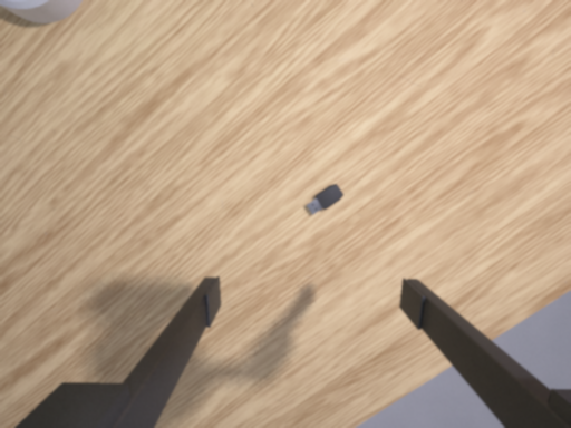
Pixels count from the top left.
Q1. Question for the scene: gripper goes 19 centimeters ahead in its facing direction — is the plug still beyond it? Yes or no?
A1. no

Q2. How should I move — left/right, up/down — so the gripper aims at the plug, in cm?
A2. right: 2.3 centimeters, then up: 4.1 centimeters

Q3. How much do the fingers need to go left or right to get in line with pixel 396,288, in cm?
A3. right: 10.4 centimeters

Q4. Pixel 460,222 — how much sideways and how much up or down to line up, in cm?
A4. right: 16.3 centimeters, then up: 1.6 centimeters

Q5. the 3d offset from hand to pixel 292,212 in hand frame
Measure in cm.
A5. left: 0.8 centimeters, then up: 2.6 centimeters, then forward: 10.5 centimeters

